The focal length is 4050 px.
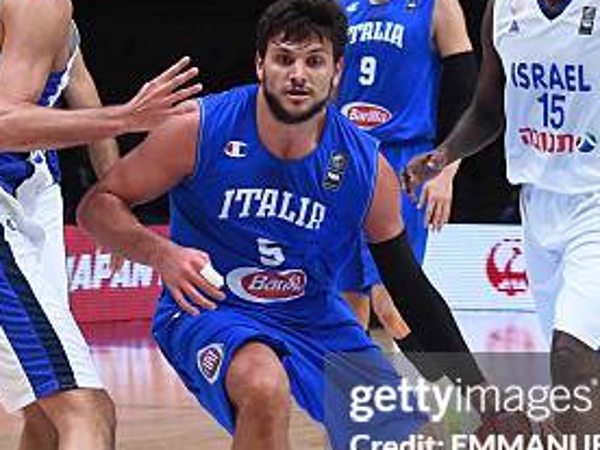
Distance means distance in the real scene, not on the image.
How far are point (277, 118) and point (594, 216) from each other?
2.38m

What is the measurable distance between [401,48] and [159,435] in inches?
161

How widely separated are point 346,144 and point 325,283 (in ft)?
1.21

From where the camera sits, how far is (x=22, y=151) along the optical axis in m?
9.65

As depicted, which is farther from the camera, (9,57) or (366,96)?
(366,96)

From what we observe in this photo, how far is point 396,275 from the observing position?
1032cm

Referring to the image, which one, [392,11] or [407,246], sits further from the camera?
[392,11]

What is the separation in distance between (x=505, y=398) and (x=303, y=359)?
1364mm

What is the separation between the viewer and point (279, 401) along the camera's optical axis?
31.8 ft

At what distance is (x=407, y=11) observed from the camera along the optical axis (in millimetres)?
16416

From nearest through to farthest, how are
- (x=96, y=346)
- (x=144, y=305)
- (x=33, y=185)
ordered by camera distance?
(x=33, y=185), (x=96, y=346), (x=144, y=305)

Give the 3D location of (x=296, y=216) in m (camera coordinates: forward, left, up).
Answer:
(10.13, 0.01, 0.02)

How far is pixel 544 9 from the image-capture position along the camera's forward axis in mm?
12537

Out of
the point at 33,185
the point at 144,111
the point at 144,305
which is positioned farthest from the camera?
the point at 144,305

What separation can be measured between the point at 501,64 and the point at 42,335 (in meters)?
3.42

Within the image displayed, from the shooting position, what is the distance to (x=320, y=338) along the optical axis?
10361 mm

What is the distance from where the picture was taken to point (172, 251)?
9574 mm

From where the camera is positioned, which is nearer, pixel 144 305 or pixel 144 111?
pixel 144 111

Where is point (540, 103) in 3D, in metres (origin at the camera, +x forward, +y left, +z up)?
(12.60, -0.75, 0.38)

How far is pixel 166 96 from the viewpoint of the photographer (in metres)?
9.12

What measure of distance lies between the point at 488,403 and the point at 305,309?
55cm

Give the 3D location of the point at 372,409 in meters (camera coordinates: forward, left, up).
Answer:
(10.10, -0.18, -0.46)

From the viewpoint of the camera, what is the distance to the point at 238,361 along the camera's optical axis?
9.80 meters
